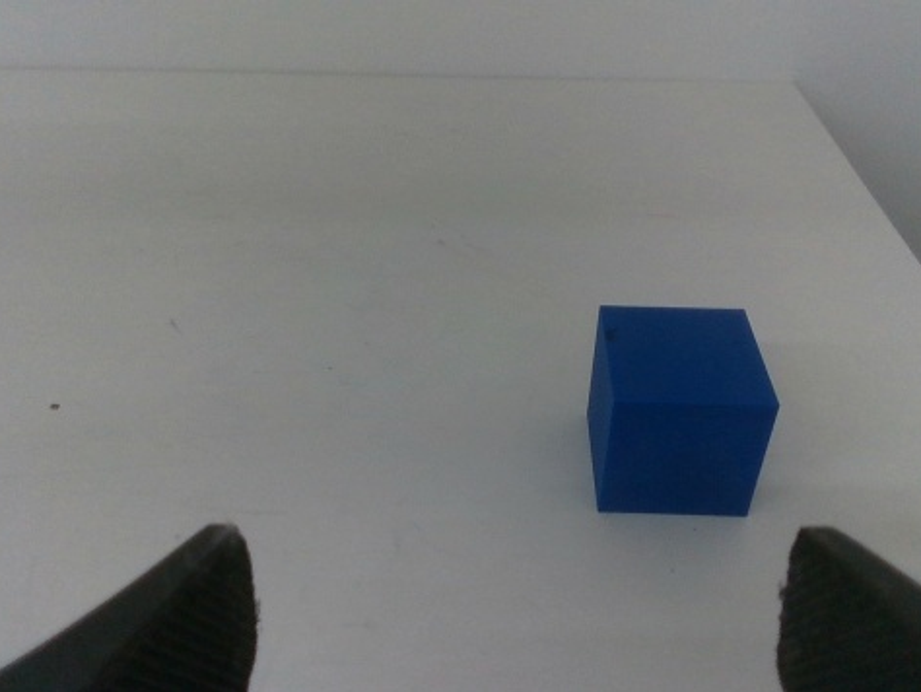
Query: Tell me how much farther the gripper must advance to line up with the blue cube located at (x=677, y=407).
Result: 0.148 meters in the pointing direction.
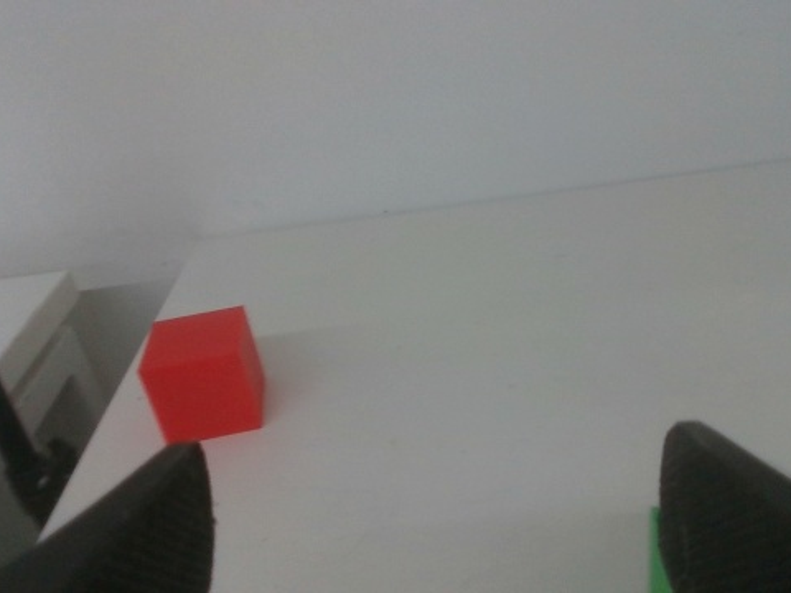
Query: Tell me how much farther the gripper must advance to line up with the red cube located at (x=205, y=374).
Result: 0.258 meters in the pointing direction.
